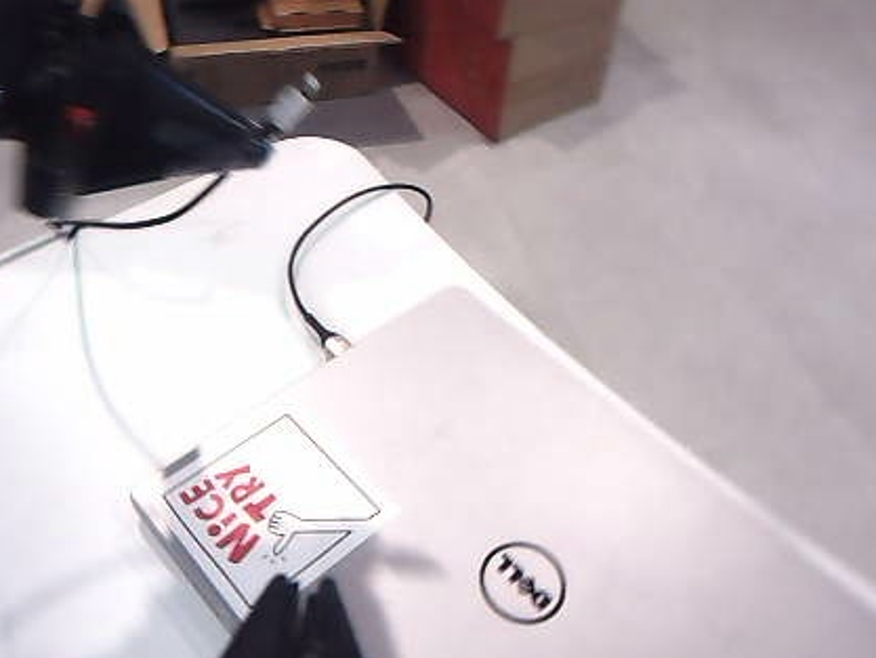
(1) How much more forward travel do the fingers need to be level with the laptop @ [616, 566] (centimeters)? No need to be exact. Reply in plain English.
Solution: The laptop @ [616, 566] lies ahead of the gripper tips, along the gripper axis, by 25 cm.
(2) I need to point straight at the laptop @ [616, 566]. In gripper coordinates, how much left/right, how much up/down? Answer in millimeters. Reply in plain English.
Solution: To line the gripper up with the laptop @ [616, 566] in its own frame, it should move 108 mm right and 285 mm down.
